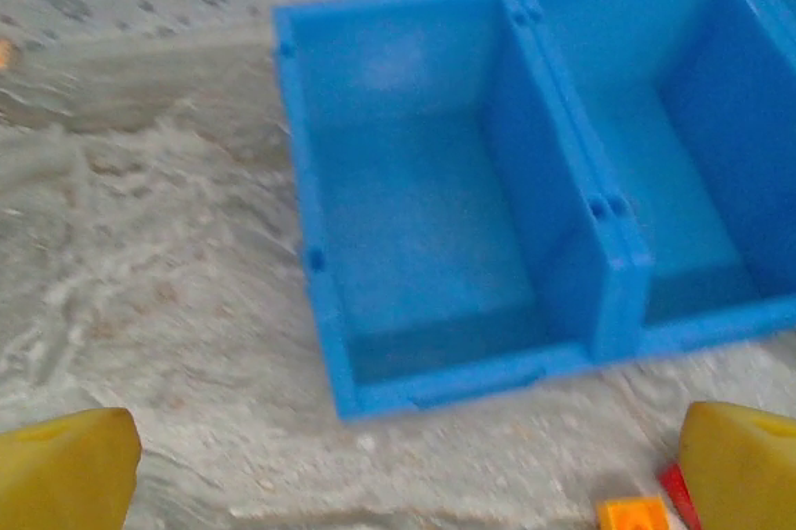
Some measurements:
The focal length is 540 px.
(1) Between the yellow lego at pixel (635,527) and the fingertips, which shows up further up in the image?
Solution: The fingertips are further up in the image.
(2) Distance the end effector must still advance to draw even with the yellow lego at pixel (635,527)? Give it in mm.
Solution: 126 mm more.
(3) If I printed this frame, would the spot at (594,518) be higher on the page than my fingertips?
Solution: No.
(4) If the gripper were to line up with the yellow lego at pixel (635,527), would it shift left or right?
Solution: The answer is right.
